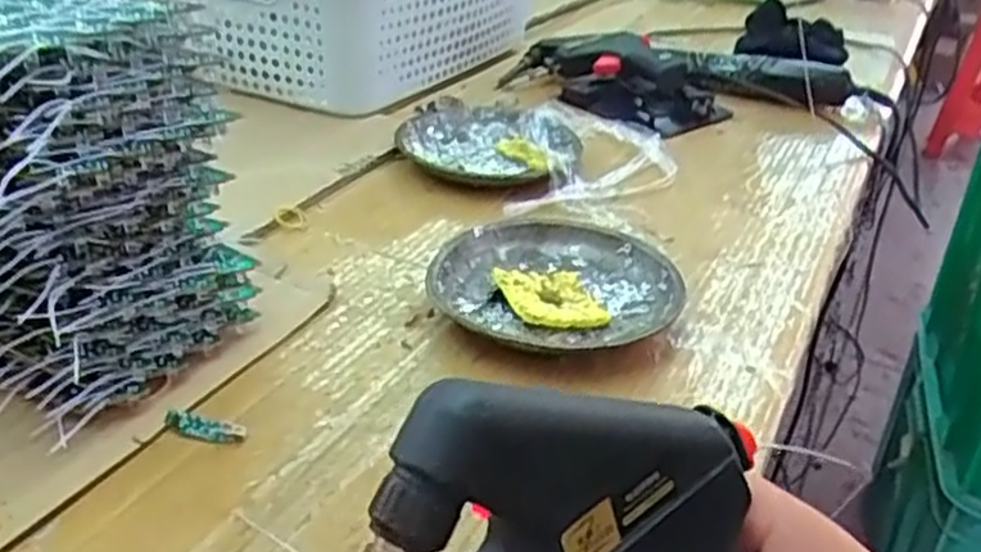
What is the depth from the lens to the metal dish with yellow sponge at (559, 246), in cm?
55.0
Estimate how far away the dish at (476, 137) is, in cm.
74.8
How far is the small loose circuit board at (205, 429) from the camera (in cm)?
43.1
